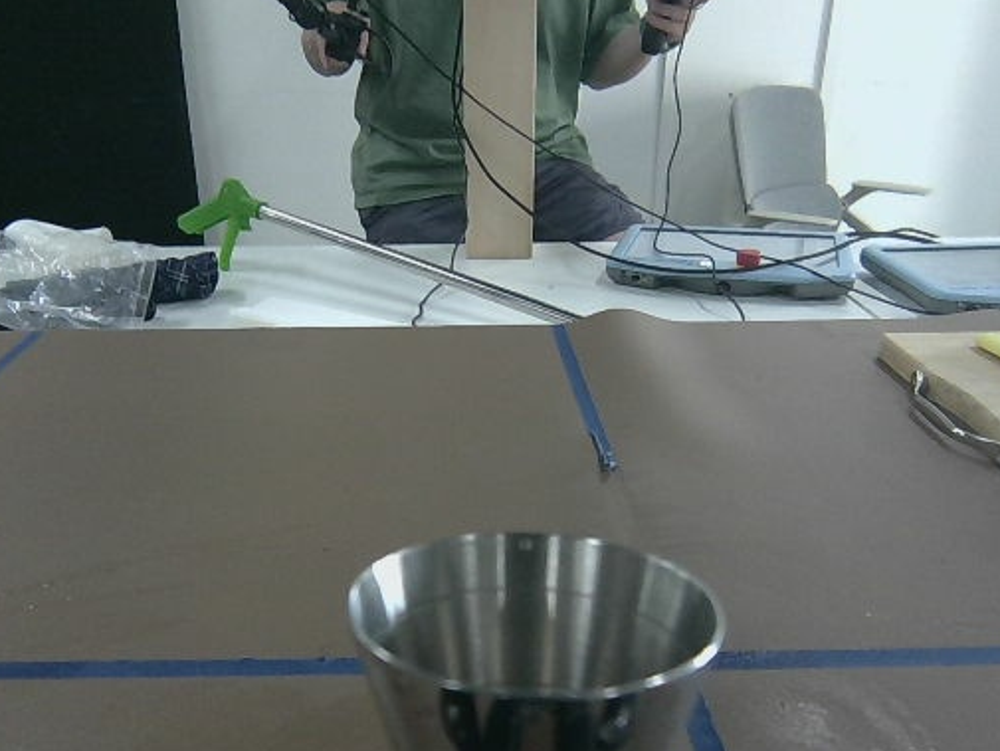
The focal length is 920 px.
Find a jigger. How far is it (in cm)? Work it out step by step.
Location: (500, 738)
Edge pixels: (383, 717), (686, 717)
Size in the image = 686 − 383 = 303 px
True size ≈ 6.3 cm
Depth = focal length × true size / size in the image = 920 × 6.3 / 303 = 19.1 cm
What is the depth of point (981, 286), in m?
1.045
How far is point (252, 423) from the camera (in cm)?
55.3
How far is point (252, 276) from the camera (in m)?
1.234
